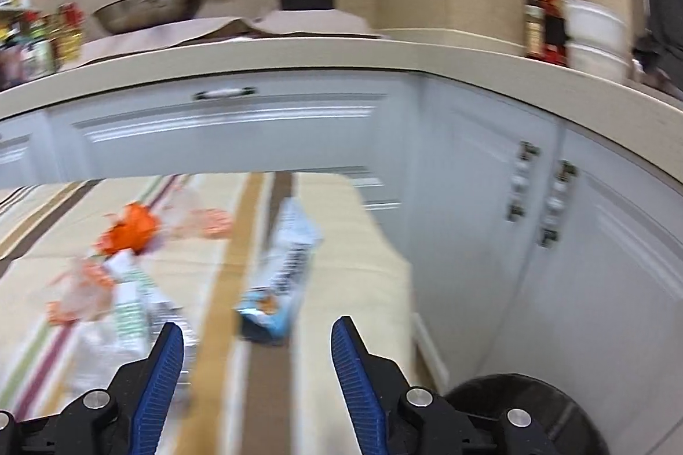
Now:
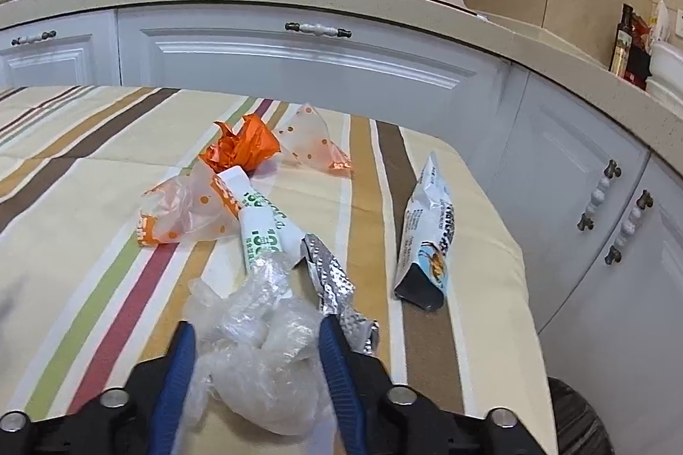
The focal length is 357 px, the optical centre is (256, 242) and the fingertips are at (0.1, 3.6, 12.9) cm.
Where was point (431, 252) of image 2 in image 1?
[260, 296]
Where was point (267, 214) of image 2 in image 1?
[135, 287]
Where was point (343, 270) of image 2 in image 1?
[194, 324]
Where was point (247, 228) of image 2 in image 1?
[116, 302]
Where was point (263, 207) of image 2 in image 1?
[134, 282]
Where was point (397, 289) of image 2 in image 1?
[242, 331]
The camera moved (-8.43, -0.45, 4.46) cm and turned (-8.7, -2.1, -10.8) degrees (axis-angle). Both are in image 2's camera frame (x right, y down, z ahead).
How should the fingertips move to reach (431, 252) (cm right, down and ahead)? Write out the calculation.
Match in image 1: (260, 296)
Lens distortion: too large to triangulate
Depth ≈ 17.1 cm
Right of the camera ≈ 9.2 cm
Down from the camera ≈ 0.5 cm
Offset = (right, down, depth) − fingertips = (9.2, 0.5, 17.1) − (0.1, 3.6, 12.9) = (9.1, -3.1, 4.2) cm
If I closed now, would that point be between the fingertips? no
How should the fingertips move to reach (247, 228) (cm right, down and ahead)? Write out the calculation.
Match in image 1: (116, 302)
Lens distortion: too large to triangulate
Depth ≈ 19.2 cm
Right of the camera = (x − centre x) × depth / focal length = (247 − 256) × 19.2 / 357 = -0.5 cm
Down from the camera = (y − centre y) × depth / focal length = (228 − 242) × 19.2 / 357 = -0.8 cm
Offset = (right, down, depth) − fingertips = (-0.5, -0.8, 19.2) − (0.1, 3.6, 12.9) = (-0.6, -4.4, 6.3) cm
If I closed now, would that point be between the fingertips? no
